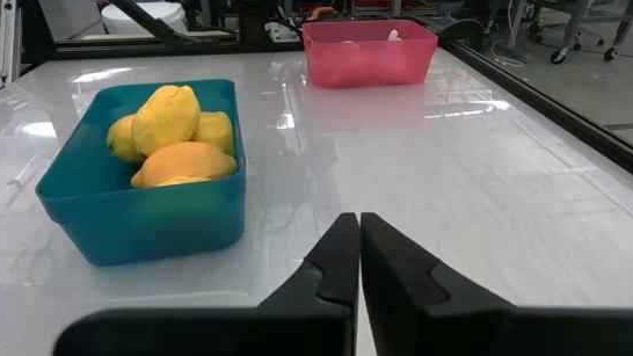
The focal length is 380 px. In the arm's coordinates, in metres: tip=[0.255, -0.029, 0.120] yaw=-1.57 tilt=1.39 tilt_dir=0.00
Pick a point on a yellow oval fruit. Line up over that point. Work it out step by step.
Yellow oval fruit: pixel (212, 132)
Going straight down, the gripper lands: below the image
Gap right in the image ≈ -0.113 m
Gap up in the image ≈ 0.222 m
Image right, in the arm's axes = (cos(yaw), sin(yaw)) = (cos(-1.57), sin(-1.57)) = (0.001, -1.000)
Image up, in the arm's axes = (-sin(yaw), cos(yaw)) = (1.000, 0.001)
Move = gap right * image right + gap up * image up = -0.113 * (0.001, -1.000) + 0.222 * (1.000, 0.001) = (0.222, 0.113) m
Target = tip + move = (0.255, -0.029) + (0.222, 0.113) = (0.477, 0.084) m
Distance to move = sqrt(0.222^2 + 0.113^2) = 0.249 m
Lined up to begin with (within 0.02 m)? 0.249 >= 0.02, so no
